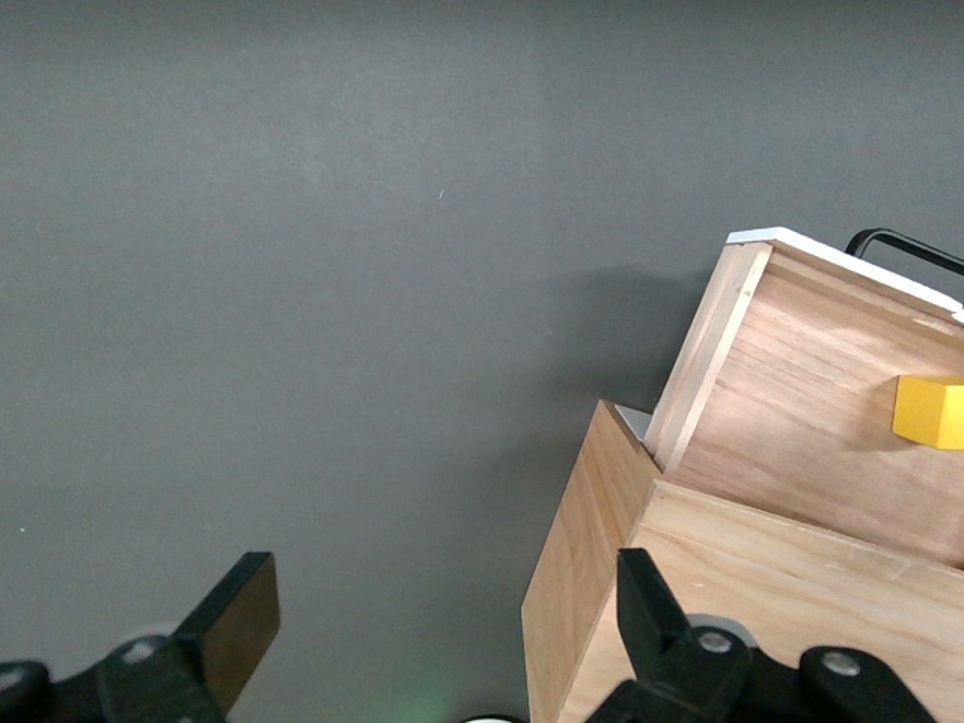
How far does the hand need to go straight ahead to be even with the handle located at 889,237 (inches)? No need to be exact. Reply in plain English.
The forward distance from the fingertips along the gripper's axis to the handle located at 889,237 is 11 in.
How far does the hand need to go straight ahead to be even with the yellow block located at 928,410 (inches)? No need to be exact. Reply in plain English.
The forward distance from the fingertips along the gripper's axis to the yellow block located at 928,410 is 11 in.
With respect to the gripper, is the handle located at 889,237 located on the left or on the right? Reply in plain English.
In the photo, the handle located at 889,237 is found to the right of the gripper.
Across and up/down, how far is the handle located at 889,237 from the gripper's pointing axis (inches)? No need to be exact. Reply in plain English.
The sideways and vertical offset from the gripper's axis to the handle located at 889,237 is 12 in to the right and 5 in up.
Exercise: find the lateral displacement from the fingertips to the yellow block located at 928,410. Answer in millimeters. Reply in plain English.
The left/right displacement of the yellow block located at 928,410 relative to the tool tip is 345 mm to the right.
